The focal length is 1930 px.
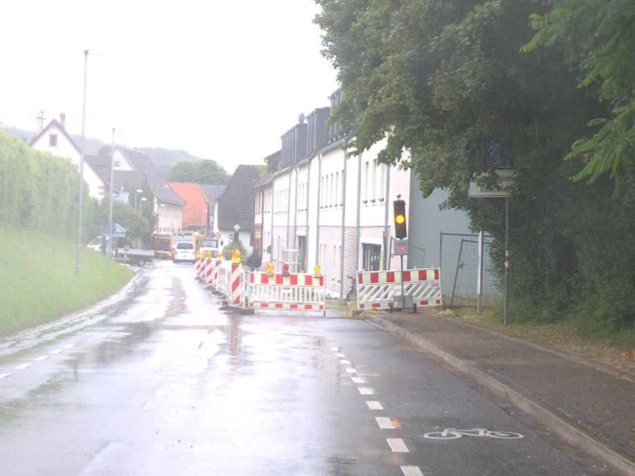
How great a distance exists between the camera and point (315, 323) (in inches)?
1932

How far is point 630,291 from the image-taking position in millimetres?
29176

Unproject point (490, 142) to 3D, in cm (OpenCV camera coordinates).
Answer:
(267, -147, 2977)

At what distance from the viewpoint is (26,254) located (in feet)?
163

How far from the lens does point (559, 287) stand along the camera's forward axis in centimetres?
3818

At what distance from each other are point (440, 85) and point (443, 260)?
91.3 feet

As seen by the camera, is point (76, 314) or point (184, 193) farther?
point (184, 193)

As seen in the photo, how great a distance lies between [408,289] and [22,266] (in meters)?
9.69

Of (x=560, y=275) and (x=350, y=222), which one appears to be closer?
(x=560, y=275)

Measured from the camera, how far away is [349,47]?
38914 millimetres

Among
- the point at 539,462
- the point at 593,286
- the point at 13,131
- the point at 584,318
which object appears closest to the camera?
the point at 539,462

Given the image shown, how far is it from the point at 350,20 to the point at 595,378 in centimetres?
1767

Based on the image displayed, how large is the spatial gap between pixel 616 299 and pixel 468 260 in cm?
2618

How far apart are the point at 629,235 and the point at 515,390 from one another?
9.63 m

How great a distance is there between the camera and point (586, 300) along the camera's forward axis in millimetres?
36905

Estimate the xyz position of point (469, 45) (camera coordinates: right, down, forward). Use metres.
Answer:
(1.99, -2.51, 25.25)

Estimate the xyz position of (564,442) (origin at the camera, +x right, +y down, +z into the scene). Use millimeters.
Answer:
(1984, 1630, 15406)

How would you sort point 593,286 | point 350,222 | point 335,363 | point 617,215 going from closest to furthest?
point 617,215 → point 593,286 → point 335,363 → point 350,222

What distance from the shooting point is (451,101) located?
2748cm

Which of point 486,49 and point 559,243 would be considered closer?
point 486,49

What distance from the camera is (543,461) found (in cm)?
1375

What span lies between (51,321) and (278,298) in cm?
1119

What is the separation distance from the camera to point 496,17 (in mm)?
24284
